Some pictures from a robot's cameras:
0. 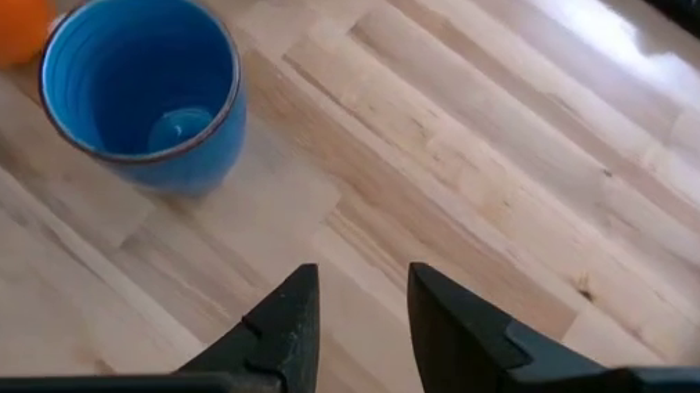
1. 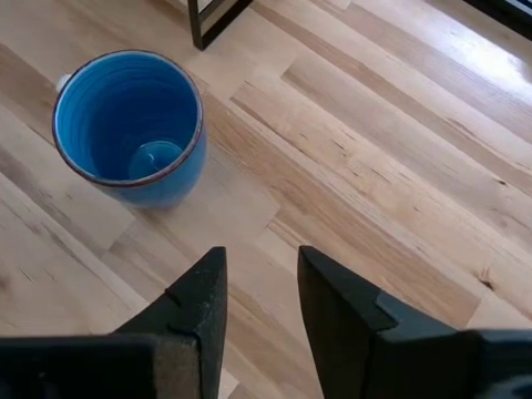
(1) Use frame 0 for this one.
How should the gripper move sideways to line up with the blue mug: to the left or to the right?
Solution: left
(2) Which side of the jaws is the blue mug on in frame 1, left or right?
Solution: left
